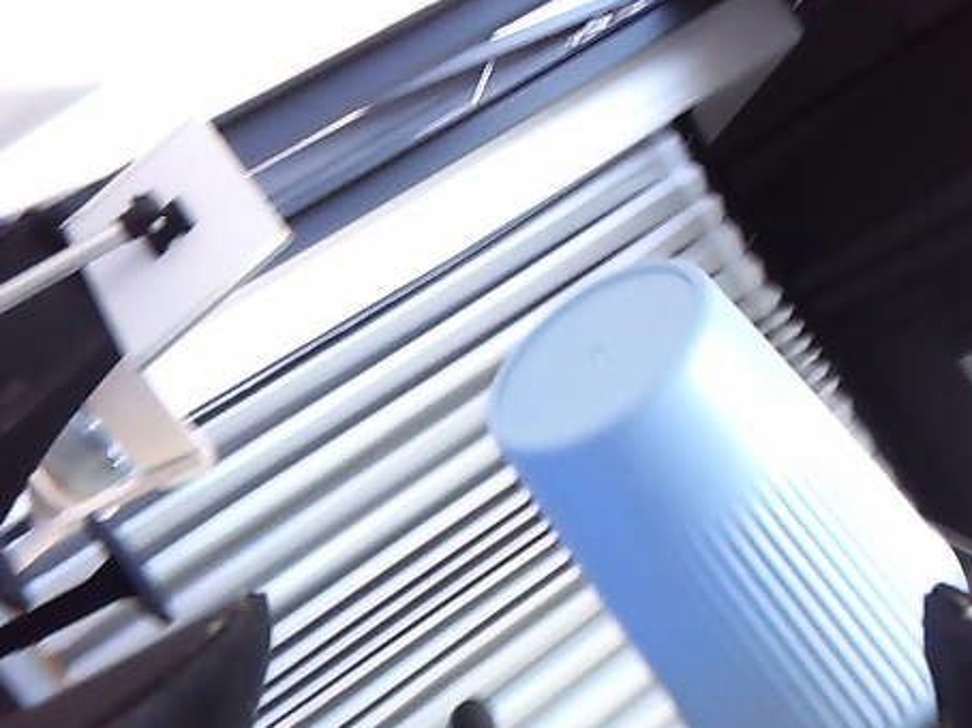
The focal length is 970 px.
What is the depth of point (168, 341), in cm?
110.5
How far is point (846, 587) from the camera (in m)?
0.238
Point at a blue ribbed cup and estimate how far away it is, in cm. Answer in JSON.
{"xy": [761, 559], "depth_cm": 23.6}
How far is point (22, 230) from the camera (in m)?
1.289
